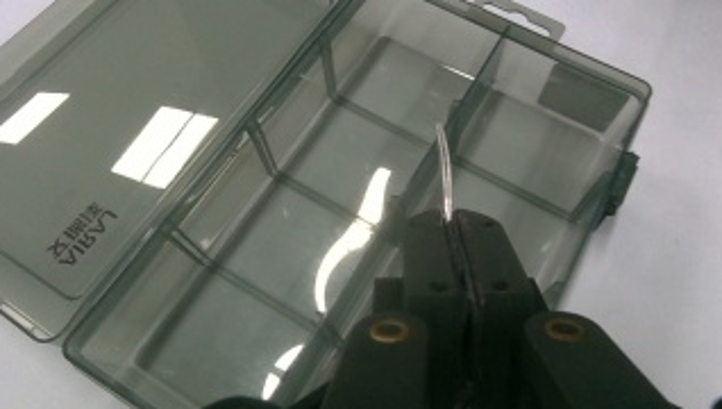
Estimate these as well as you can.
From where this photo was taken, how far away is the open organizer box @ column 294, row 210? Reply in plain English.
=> Around 0.218 meters.
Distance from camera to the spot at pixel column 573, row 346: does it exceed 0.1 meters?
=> No.
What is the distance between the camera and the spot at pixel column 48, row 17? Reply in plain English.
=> 0.266 meters or so.
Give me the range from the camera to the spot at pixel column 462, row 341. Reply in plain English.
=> 0.079 meters, roughly.
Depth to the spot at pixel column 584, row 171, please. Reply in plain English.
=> Approximately 0.223 meters.
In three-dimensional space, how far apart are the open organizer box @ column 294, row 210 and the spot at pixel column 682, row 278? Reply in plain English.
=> About 0.172 meters apart.
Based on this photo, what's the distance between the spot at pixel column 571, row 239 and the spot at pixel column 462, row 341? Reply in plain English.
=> Just about 0.153 meters.
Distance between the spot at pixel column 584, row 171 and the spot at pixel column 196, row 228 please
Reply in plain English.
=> I'd say 0.172 meters.
